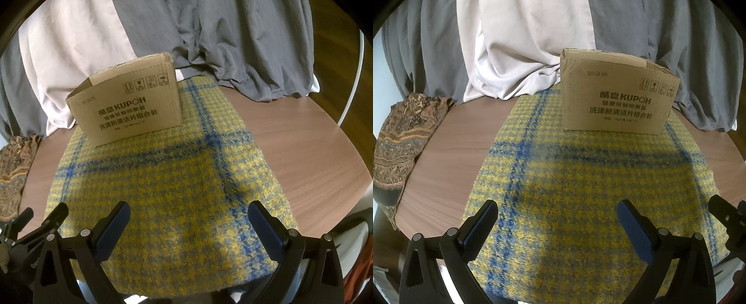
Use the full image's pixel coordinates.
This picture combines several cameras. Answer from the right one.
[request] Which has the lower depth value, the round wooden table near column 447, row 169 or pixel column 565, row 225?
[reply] pixel column 565, row 225
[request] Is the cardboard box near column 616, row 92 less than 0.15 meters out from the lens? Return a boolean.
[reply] false
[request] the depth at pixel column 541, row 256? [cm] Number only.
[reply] 14.6
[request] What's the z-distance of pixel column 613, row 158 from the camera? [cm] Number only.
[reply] 25.2
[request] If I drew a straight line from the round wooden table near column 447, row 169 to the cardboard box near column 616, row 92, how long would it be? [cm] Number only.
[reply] 37.8
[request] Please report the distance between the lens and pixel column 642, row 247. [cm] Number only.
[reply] 6.0
